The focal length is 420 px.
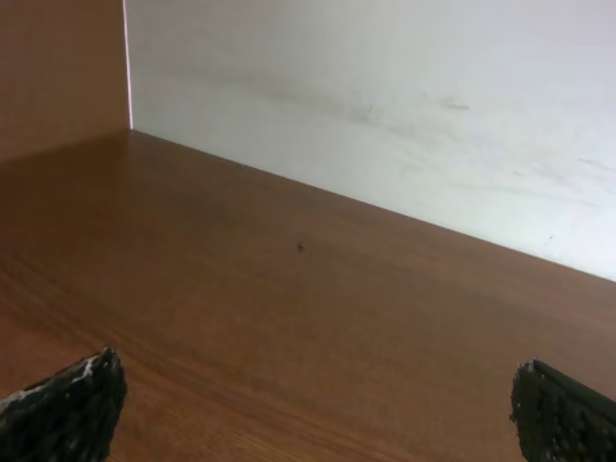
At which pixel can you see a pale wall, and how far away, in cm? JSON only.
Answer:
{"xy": [454, 117], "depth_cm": 55.3}

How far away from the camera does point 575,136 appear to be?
508mm

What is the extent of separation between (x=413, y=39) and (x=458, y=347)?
1.285ft

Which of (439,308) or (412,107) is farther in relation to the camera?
(412,107)

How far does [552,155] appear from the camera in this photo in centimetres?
52.6

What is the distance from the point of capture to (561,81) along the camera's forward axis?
0.49m

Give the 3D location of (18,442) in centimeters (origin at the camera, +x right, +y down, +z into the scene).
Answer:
(-4.3, 3.1, 6.3)

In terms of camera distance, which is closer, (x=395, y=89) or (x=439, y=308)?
(x=439, y=308)

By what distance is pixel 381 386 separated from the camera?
1.067 feet

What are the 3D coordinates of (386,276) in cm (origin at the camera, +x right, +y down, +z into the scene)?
(9.0, 5.2, 46.9)

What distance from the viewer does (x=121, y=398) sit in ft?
0.31

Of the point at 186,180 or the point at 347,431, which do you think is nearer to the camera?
the point at 347,431

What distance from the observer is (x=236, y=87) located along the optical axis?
0.65 metres

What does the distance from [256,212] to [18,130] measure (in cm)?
33.8

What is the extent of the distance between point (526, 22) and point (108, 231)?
1.765 feet

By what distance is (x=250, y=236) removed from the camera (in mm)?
492

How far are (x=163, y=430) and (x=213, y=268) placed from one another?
18.2 centimetres

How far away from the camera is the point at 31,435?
0.216 feet
